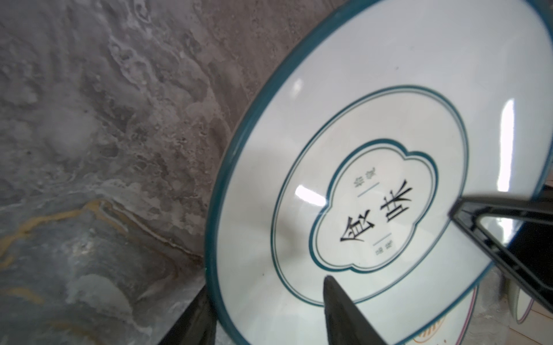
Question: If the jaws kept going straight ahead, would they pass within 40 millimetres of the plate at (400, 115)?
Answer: No.

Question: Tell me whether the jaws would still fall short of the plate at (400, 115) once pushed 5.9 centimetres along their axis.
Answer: No.

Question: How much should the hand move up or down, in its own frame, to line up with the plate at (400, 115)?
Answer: 70 millimetres up.

